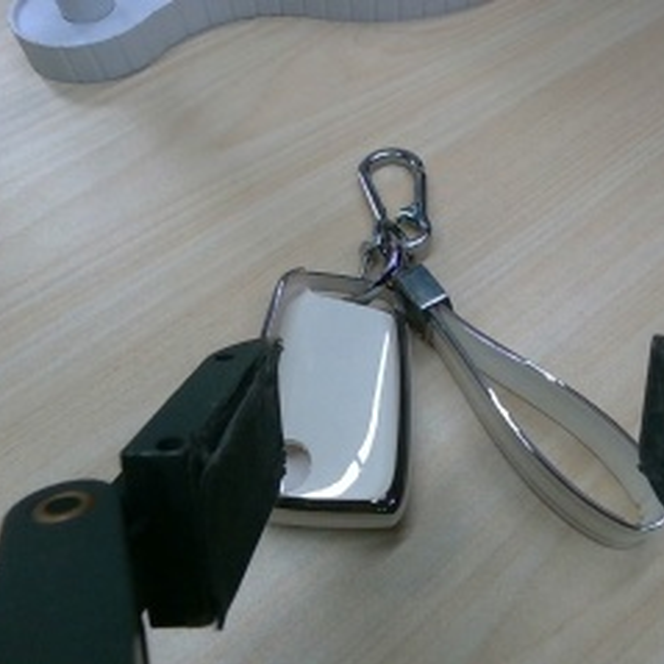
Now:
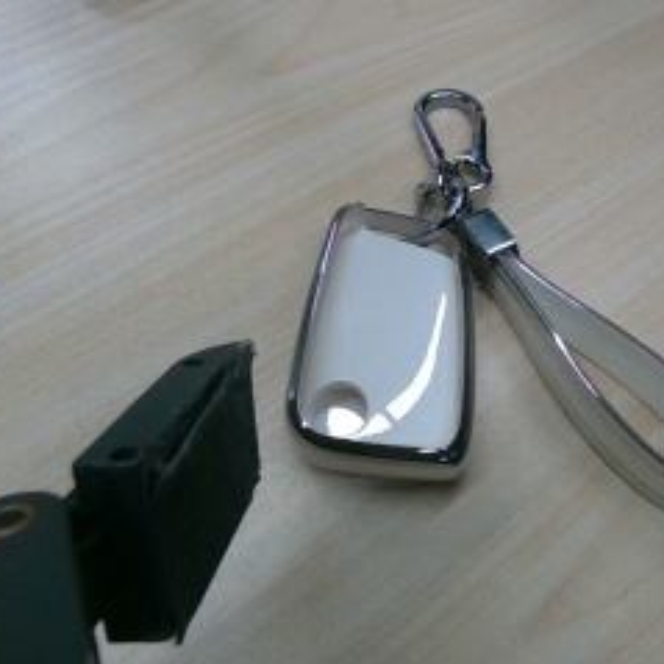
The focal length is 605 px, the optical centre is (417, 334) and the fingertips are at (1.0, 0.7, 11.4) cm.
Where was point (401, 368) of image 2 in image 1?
[344, 423]
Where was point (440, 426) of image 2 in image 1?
[379, 476]
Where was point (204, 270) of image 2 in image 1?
[164, 339]
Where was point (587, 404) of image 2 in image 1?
[519, 449]
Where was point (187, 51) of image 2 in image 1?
[148, 130]
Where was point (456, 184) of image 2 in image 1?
[392, 242]
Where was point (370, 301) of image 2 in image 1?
[315, 361]
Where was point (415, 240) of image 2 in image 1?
[356, 298]
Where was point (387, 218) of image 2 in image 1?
[329, 279]
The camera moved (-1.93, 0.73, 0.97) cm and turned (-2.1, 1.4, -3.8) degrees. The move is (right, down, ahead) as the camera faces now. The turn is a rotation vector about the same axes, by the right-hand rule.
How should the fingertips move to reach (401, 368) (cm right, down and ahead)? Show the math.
Same point in image 1: (344, 423)
Lens distortion: small
Without the rotation = (344, 423) rotated by (2.1, -1.4, 3.8) degrees = (324, 395)
Shift in x = 324 - 401 = -77 px
Pixels from centre = 324 - 417 = -93 px
Depth = (focal length * move right - pixels from centre * move ahead) / shift = (605 * (-1.93) - (-93) * 0.97) / (-77) = (-1167.65 - (-90.21)) / (-77) = -1077.44 / (-77) = 14.0 cm
Right of the camera = (x - centre x) * depth / focal length = (401 - 417) * 14.0 / 605 = -0.4 cm
Down from the camera = (y - centre y) * depth / focal length = (368 - 334) * 14.0 / 605 = 0.8 cm
From the fingertips = (right, down, depth) - fingertips = (-0.4, 0.8, 14.0) - (1.0, 0.7, 11.4) = (-1.4, 0.1, 2.6) cm
Would the fingertips close on that exact spot? no
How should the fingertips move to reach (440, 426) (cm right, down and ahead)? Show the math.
Same point in image 1: (379, 476)
Lens distortion: small
Without the rotation = (379, 476) rotated by (2.1, -1.4, 3.8) degrees = (356, 450)
Shift in x = 356 - 440 = -84 px
Pixels from centre = 356 - 417 = -61 px
Depth = (focal length * move right - pixels from centre * move ahead) / shift = (605 * (-1.93) - (-61) * 0.97) / (-84) = (-1167.65 - (-59.17)) / (-84) = -1108.48 / (-84) = 13.2 cm
Right of the camera = (x - centre x) * depth / focal length = (440 - 417) * 13.2 / 605 = 0.5 cm
Down from the camera = (y - centre y) * depth / focal length = (426 - 334) * 13.2 / 605 = 2.0 cm
From the fingertips = (right, down, depth) - fingertips = (0.5, 2.0, 13.2) - (1.0, 0.7, 11.4) = (-0.5, 1.3, 1.8) cm
Would the fingertips close on that exact spot? maybe
